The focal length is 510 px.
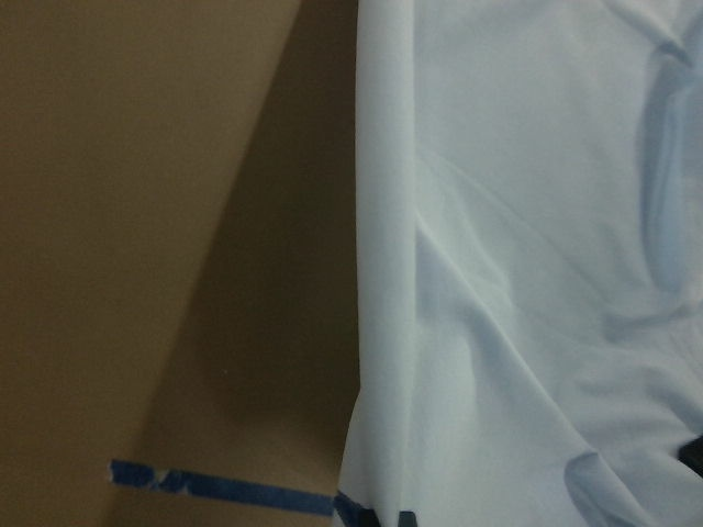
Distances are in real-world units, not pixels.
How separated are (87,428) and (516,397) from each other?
0.726 ft

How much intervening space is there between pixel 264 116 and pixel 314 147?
1.16 inches

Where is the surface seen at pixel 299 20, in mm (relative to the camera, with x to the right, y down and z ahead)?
(-27, -128, 266)

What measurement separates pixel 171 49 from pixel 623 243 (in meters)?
0.301

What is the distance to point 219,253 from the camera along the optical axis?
244mm

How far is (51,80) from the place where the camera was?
22.1 cm

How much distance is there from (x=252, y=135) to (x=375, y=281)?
0.385 feet

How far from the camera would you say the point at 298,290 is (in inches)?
10.14

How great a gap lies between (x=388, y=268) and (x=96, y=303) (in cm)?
13.1

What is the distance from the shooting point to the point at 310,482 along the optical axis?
25.3 centimetres

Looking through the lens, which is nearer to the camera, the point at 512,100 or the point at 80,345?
the point at 80,345

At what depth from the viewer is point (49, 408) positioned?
0.213 metres

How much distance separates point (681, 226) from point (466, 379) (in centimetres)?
21.3

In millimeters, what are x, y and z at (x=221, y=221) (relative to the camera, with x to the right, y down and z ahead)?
(-63, -22, 245)

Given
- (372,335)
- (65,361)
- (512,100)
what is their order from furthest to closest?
(512,100)
(65,361)
(372,335)

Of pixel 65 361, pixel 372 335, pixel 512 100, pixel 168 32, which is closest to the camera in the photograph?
pixel 372 335

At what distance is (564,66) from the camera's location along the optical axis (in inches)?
13.24

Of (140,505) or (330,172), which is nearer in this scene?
(140,505)

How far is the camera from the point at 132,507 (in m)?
0.221

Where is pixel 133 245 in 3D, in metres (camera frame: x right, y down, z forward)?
(-0.098, -0.010, 0.229)

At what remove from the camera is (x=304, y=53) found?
0.266 metres

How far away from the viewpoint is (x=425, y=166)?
29.1 centimetres
